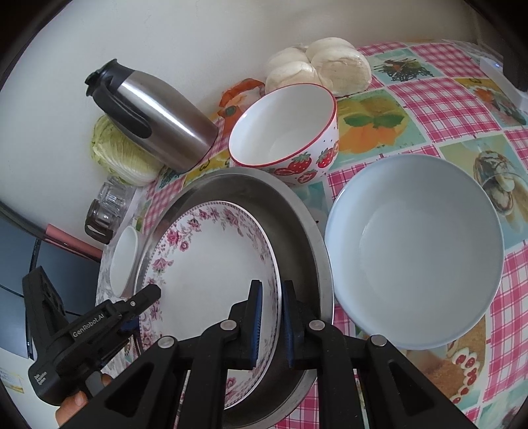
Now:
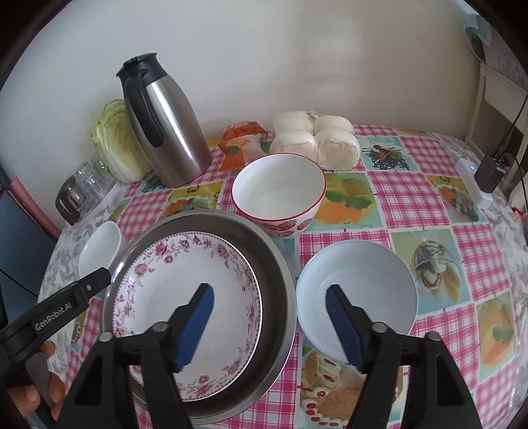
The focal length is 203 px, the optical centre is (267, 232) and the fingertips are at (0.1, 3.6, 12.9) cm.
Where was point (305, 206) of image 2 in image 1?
[316, 133]
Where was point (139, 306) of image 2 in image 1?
[165, 306]
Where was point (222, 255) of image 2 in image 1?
[233, 222]
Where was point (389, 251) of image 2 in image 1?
[444, 162]
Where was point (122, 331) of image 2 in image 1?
[151, 336]
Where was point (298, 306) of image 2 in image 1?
[332, 266]
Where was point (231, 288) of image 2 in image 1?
[249, 261]
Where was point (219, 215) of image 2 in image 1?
[220, 177]
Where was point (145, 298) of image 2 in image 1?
[171, 296]
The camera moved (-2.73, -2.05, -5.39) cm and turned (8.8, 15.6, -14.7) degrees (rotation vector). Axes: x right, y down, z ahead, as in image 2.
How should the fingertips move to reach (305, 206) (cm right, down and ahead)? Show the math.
Same point in image 1: (316, 133)
Lens distortion: too large to triangulate
Depth ~ 26.8 cm
Right of the camera = (x - centre x) * depth / focal length = (305 - 267) * 26.8 / 203 = 5.0 cm
Down from the camera = (y - centre y) * depth / focal length = (206 - 232) * 26.8 / 203 = -3.4 cm
Offset = (right, down, depth) - fingertips = (5.0, -3.4, 26.8) - (0.1, 3.6, 12.9) = (4.9, -7.0, 13.9) cm
Would closing now pinch that exact spot? no
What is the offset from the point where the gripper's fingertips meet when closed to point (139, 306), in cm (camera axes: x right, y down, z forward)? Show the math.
Same point in image 1: (165, 306)
Lens distortion: too large to triangulate
Depth ~ 20.1 cm
Right of the camera ~ -15.8 cm
Down from the camera ~ 9.1 cm
Offset = (right, down, depth) - fingertips = (-15.8, 9.1, 20.1) - (0.1, 3.6, 12.9) = (-15.9, 5.5, 7.2) cm
Would closing now pinch that exact spot? no
